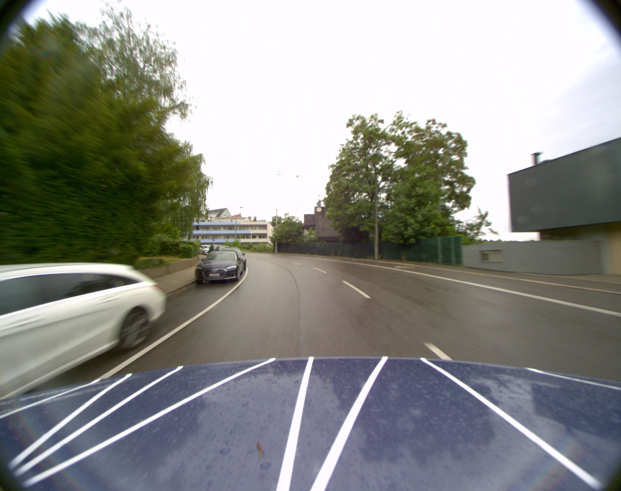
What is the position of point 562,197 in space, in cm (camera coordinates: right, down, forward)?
(1221, -244, 1062)

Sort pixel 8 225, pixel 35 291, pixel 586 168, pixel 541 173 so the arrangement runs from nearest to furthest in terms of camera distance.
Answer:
pixel 35 291
pixel 8 225
pixel 586 168
pixel 541 173

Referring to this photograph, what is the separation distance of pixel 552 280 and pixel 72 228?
15855 millimetres

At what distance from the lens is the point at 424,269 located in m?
13.0

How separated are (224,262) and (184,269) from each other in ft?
15.8

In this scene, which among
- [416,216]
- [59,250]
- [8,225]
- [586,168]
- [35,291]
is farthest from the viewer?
[416,216]

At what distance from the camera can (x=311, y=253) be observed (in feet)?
113

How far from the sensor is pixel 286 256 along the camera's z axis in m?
30.4

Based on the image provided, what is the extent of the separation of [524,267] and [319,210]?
3101cm

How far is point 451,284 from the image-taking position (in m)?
8.38

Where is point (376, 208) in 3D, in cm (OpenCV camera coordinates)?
(623, -377, 2115)

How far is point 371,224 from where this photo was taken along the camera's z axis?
2080 cm

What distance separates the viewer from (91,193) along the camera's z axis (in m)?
6.08

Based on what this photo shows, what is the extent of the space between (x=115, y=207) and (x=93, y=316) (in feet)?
19.0

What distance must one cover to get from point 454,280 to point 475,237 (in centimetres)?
1303

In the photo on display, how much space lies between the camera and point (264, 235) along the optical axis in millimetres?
75623

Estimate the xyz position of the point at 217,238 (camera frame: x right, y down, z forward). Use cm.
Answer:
(-3010, -306, 6990)

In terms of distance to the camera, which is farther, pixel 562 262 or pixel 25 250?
pixel 562 262

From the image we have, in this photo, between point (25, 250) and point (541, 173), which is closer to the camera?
point (25, 250)

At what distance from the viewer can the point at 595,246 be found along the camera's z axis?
996cm

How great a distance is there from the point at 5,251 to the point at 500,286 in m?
13.6

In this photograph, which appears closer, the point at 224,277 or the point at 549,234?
the point at 224,277

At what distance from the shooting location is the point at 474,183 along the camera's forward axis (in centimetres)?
2108
